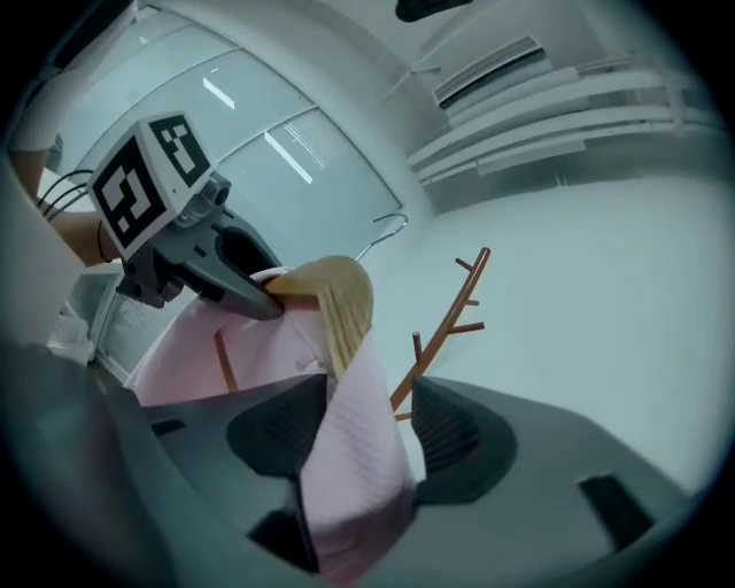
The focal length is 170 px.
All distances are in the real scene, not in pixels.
> If I drew a straight line from the spot at <511, 361> to the spot at <369, 364>, how long would it be? Tell me briefly.
Estimated: 554 millimeters.
> Is the spot at <466, 366> nearer to the camera than the spot at <419, 255>, or the other way round? Tell me briefly.
the spot at <466, 366>
> Depth comparison between the spot at <425, 308> and the spot at <511, 361>: which is farther? Tell me briefly.
The spot at <425, 308> lies farther out.
> Depth estimate for the spot at <489, 217>, please. Tell me briefly.
It's 847 millimeters away.
> What's the as-the-crow-flies distance from the spot at <466, 366> to the spot at <419, 255>? Tell me briefly.
Estimated: 751 millimeters.
> How long would a straight line from the spot at <425, 308> to the spot at <526, 345> be? Tell me briefly.
roughly 443 millimeters
> How far does the camera sit from the spot at <369, 364>? Tell me briefly.
The camera is 96 millimeters from the spot at <369, 364>.
> At what distance from the camera does the spot at <526, 345> appear? Tell me briefly.
I'd estimate 398 millimeters.
